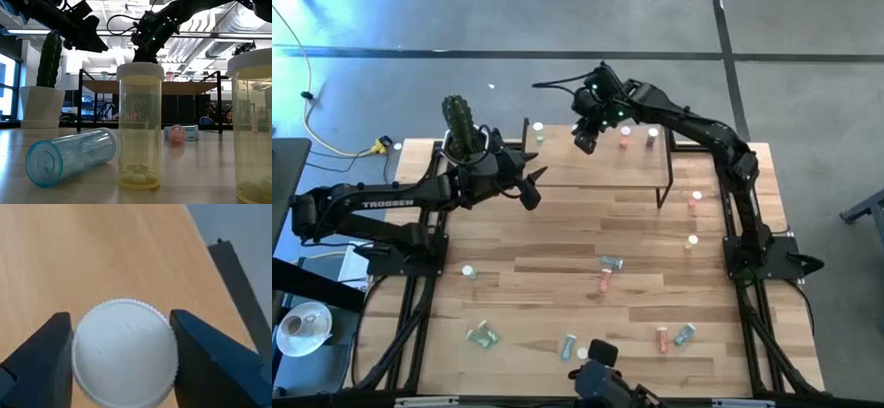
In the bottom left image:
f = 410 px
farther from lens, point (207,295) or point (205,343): point (207,295)
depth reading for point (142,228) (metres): 0.184
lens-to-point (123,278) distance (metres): 0.177
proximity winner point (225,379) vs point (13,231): point (225,379)
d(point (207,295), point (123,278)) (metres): 0.036
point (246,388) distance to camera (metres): 0.070
